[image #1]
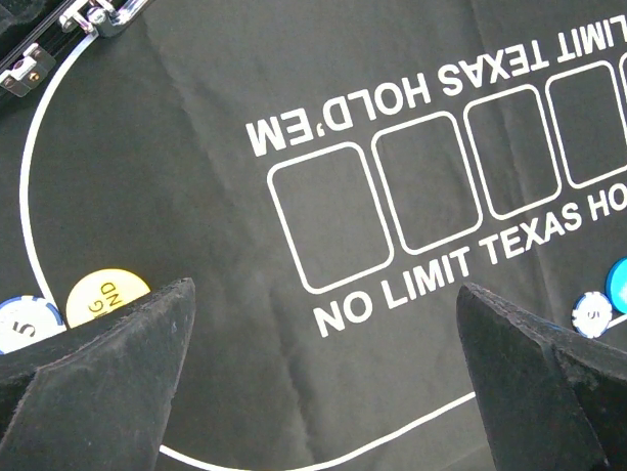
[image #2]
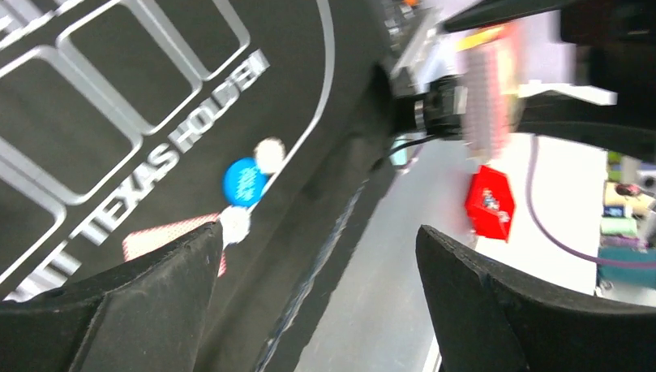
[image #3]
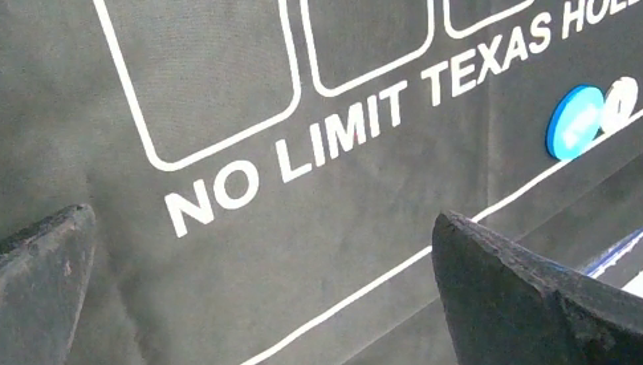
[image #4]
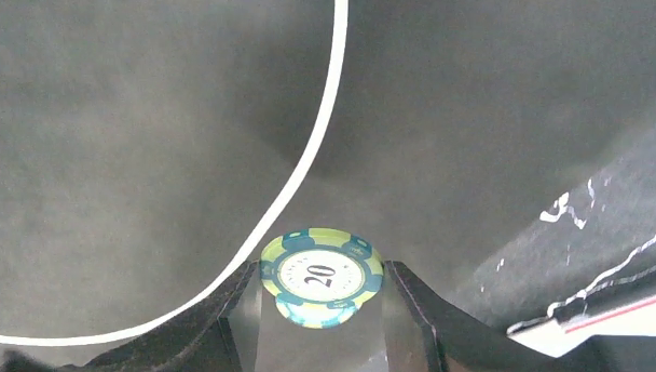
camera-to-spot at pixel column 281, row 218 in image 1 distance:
30 cm
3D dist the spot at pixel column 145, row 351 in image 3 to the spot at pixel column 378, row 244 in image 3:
14 cm
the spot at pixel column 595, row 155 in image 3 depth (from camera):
43 cm
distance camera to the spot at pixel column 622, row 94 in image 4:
17 cm
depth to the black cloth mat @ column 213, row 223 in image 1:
29 cm
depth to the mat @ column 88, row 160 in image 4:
19 cm
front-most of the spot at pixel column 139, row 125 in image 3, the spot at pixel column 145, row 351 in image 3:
The spot at pixel column 139, row 125 in image 3
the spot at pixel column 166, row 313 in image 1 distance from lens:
12 cm
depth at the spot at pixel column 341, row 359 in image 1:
32 cm
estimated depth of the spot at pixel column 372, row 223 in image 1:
32 cm
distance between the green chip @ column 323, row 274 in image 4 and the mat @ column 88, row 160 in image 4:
12 cm
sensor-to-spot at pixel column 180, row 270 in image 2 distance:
10 cm
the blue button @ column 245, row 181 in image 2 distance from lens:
37 cm
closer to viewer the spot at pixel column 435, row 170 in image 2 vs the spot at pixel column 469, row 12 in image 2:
The spot at pixel column 469, row 12 in image 2
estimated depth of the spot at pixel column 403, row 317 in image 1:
33 cm
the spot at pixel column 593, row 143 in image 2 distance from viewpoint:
21 cm
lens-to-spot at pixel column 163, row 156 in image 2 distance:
31 cm
